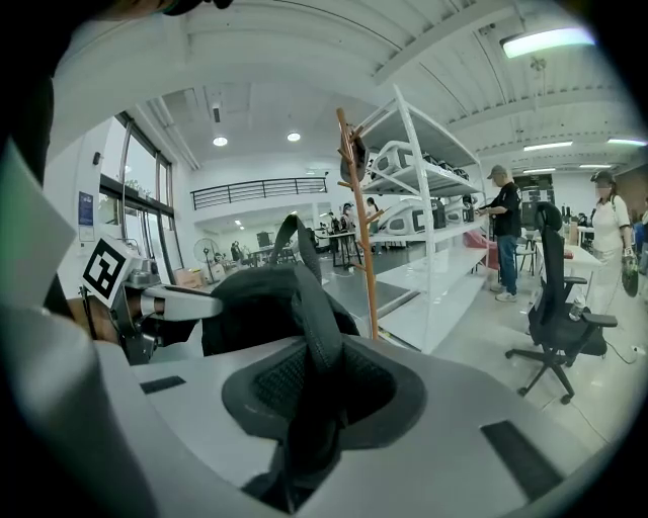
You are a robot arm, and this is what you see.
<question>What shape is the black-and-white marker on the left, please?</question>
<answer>Square, tilted like a diamond</answer>
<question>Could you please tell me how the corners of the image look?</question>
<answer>Dark and blacked out</answer>
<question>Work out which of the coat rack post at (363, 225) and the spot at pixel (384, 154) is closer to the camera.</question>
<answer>The coat rack post at (363, 225) is closer to the camera.</answer>
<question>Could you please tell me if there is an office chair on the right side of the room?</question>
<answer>Yes, there is.</answer>
